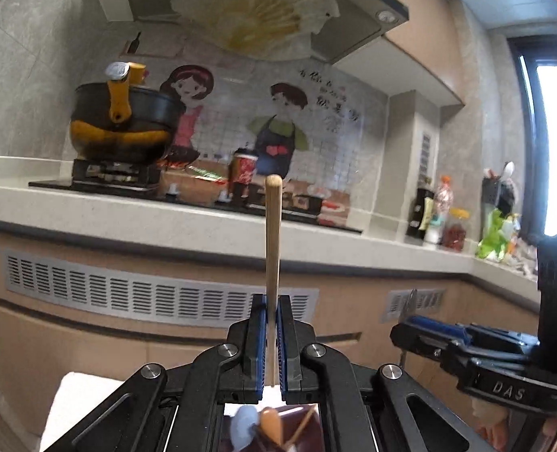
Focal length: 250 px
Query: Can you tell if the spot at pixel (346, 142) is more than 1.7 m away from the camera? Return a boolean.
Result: False
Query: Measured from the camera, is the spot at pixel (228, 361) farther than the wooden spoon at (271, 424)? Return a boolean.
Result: False
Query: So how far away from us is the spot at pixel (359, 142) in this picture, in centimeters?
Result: I'd estimate 105.5 cm.
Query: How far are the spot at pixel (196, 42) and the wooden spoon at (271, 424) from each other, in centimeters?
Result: They're about 113.7 cm apart.
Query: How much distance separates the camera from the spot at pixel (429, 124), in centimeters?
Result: It's 95.1 cm away.
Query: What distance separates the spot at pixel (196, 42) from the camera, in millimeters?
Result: The spot at pixel (196, 42) sits about 736 mm away.
